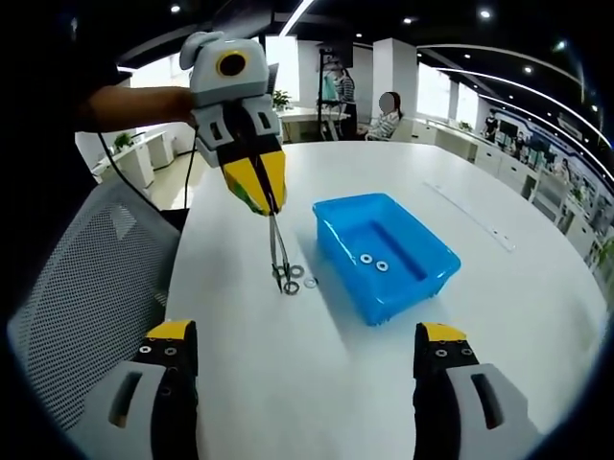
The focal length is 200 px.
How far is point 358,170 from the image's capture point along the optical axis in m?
0.518

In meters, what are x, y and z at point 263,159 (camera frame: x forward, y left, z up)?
(0.146, 0.035, 0.058)

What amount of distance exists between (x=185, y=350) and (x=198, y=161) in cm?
379.4

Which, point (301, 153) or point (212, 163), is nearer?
point (212, 163)

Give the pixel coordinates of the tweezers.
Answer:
(279,243)

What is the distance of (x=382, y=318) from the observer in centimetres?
17.3

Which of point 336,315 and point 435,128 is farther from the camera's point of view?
point 435,128

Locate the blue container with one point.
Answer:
[385,296]

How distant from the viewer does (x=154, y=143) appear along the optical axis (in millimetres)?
2734

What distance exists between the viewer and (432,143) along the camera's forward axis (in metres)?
2.451

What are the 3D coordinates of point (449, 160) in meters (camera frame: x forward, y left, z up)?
(0.717, -0.642, 0.337)

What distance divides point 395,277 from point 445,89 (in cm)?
612.2

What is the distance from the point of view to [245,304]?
0.676 ft

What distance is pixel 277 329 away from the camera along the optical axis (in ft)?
0.604

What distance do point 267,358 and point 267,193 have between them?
14.5cm

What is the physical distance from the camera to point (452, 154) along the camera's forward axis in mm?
832

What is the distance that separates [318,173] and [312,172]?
0.016 m

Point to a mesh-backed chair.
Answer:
(86, 278)

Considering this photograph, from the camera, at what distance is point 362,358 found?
157 mm

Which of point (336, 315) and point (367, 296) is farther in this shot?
point (336, 315)
